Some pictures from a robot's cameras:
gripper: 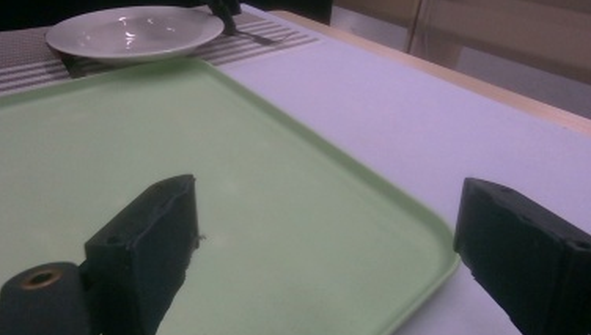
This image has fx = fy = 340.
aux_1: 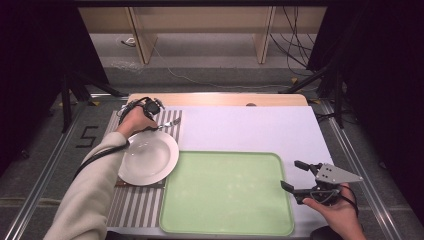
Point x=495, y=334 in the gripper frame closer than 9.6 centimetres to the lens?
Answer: No.
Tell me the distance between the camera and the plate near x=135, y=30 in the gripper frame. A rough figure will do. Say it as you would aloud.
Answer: Forty-nine centimetres.
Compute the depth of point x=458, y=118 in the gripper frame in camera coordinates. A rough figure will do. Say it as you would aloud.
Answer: Thirty-seven centimetres.
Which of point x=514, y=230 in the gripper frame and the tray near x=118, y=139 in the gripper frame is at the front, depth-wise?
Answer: Point x=514, y=230 in the gripper frame.
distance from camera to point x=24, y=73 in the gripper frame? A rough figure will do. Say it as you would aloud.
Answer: Forty centimetres.
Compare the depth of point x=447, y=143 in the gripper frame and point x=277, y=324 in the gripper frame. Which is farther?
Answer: Point x=447, y=143 in the gripper frame.
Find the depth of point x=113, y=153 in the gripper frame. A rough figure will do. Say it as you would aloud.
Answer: Twenty-nine centimetres.
